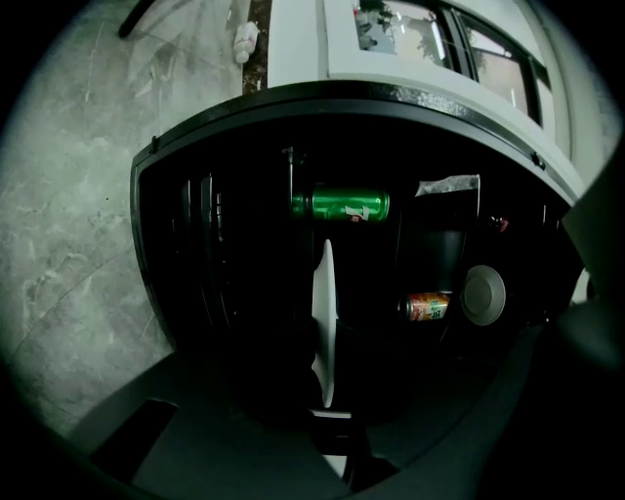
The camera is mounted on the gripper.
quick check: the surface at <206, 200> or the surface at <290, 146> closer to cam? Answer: It's the surface at <290, 146>.
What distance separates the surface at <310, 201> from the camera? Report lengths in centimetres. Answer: Approximately 20.1cm.
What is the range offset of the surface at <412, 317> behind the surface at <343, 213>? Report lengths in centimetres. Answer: It's 4.9cm deeper.
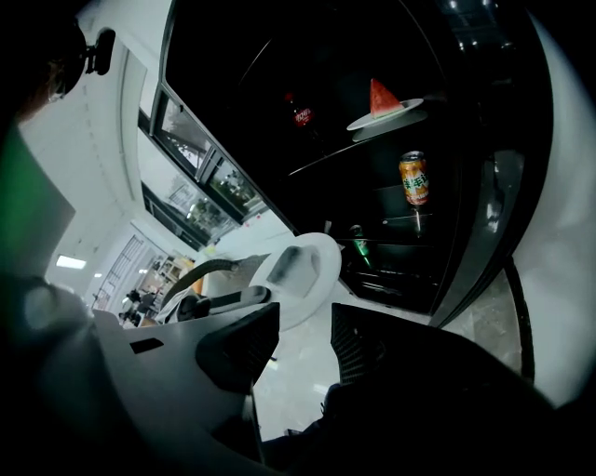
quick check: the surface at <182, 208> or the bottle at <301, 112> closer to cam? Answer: It's the bottle at <301, 112>.
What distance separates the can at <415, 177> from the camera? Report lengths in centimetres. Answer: Approximately 22.9cm.
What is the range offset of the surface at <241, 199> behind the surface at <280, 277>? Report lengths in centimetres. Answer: It's 123.8cm deeper.
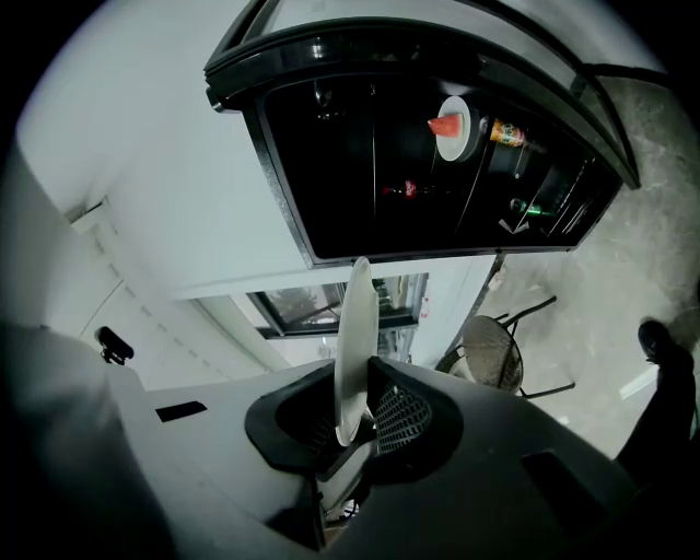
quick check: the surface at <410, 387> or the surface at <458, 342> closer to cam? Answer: It's the surface at <410, 387>.
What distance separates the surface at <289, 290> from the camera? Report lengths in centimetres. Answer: Approximately 135.8cm.
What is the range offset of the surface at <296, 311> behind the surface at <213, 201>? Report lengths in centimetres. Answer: It's 97.3cm deeper.
